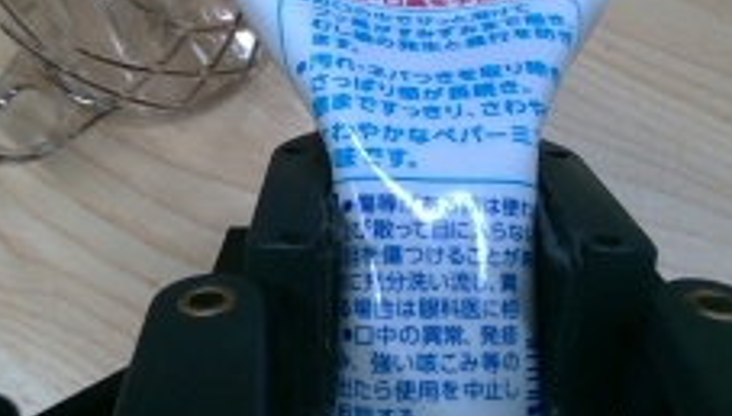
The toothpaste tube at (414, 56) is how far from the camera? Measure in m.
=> About 0.093 m
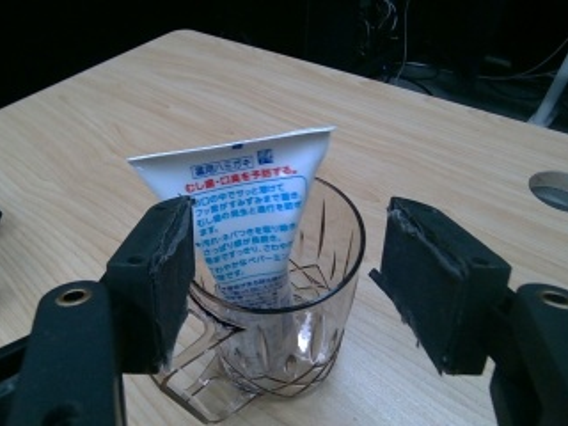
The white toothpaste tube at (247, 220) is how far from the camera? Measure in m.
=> About 0.124 m
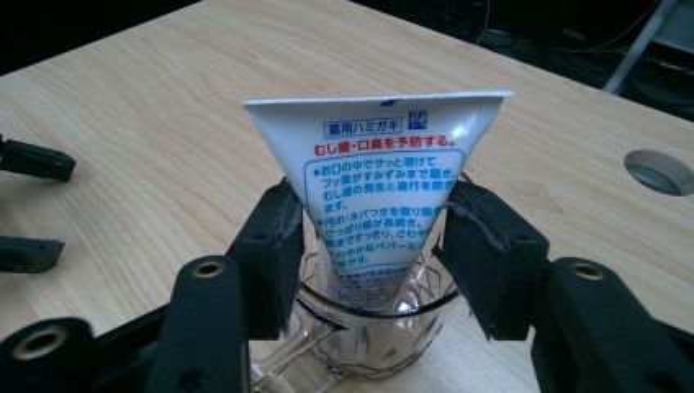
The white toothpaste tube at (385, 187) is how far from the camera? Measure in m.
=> About 0.087 m
